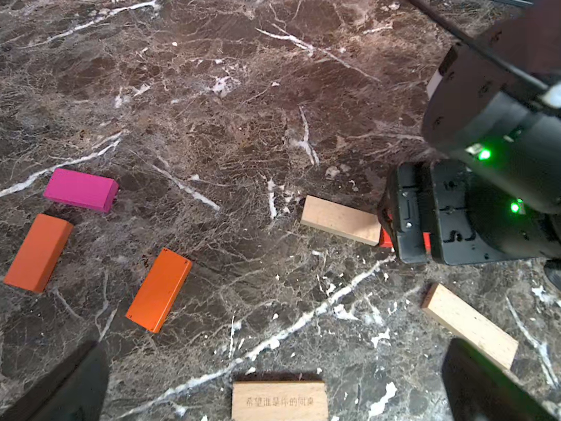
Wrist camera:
<question>Checking alignment with the pink block at 76,189: does the arm go left or right?</question>
<answer>left</answer>
<question>How much does the wrist need to advance for the fingertips to be even with the pink block at 76,189 in centimeters?</question>
<answer>22</answer>
